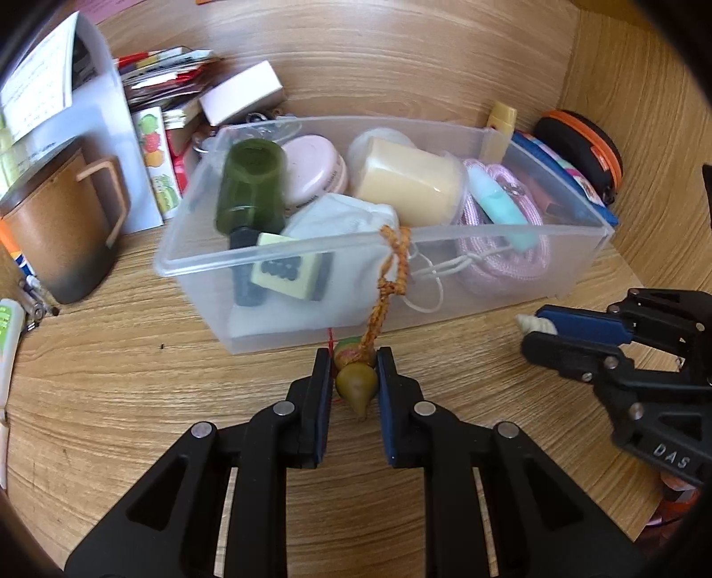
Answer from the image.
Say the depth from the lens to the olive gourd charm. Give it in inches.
4 inches from the camera.
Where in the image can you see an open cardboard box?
I'd need a view that shows the open cardboard box, and this one doesn't.
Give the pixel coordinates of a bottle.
249,186
